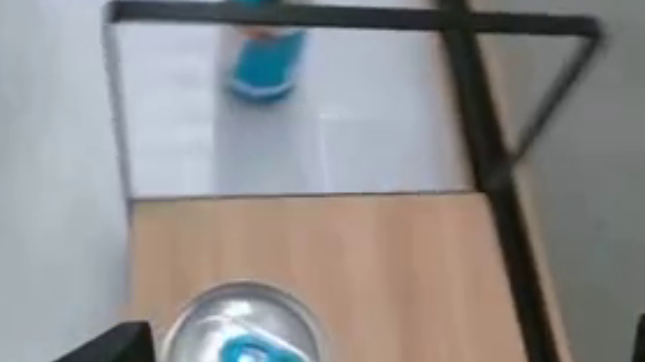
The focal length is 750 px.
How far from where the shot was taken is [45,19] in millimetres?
512

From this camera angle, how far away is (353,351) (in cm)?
36.8

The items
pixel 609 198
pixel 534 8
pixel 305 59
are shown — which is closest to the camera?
pixel 305 59

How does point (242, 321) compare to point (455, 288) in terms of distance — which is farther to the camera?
point (455, 288)

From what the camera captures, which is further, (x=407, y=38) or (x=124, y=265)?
(x=407, y=38)

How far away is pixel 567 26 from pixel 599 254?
1.27 m

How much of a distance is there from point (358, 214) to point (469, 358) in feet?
0.32

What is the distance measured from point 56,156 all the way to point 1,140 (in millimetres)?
35

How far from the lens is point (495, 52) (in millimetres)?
543

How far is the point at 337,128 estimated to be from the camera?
0.50 meters

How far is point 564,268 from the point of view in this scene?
57.43 inches

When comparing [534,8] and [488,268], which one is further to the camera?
[534,8]

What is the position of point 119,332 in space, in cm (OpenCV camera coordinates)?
(-2.7, 2.0, 9.8)

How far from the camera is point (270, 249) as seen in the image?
1.284 ft

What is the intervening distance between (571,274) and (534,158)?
0.27m

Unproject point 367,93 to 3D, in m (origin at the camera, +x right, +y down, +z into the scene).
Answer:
(0.031, -0.058, 0.521)

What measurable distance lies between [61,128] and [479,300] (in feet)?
0.89

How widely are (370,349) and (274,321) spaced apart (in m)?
0.15

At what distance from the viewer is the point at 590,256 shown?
148.7 centimetres

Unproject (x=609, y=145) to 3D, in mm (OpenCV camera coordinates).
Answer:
(627, -76, 1653)

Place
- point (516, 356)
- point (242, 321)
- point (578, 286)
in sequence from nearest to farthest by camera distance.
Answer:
point (242, 321) < point (516, 356) < point (578, 286)

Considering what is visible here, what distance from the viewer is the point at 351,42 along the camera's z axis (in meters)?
0.54

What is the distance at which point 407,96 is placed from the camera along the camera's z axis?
20.67 inches
